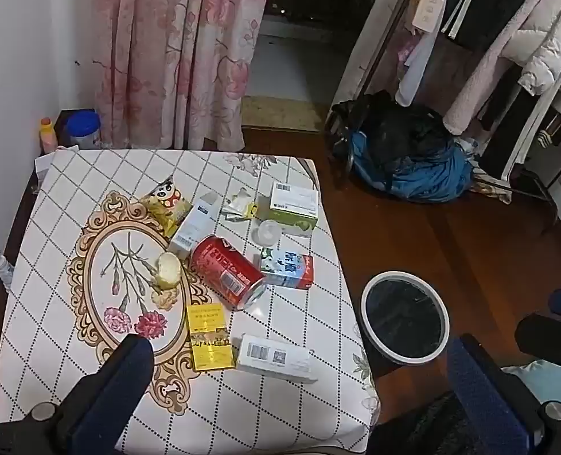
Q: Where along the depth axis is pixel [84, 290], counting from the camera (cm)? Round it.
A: 48 cm
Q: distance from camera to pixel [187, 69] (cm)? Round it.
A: 111 cm
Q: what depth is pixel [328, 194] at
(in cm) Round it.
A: 139 cm
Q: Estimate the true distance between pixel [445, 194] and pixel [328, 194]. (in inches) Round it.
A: 21 in
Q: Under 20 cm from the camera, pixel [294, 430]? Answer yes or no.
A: no
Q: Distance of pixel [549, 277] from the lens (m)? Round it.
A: 1.43 m
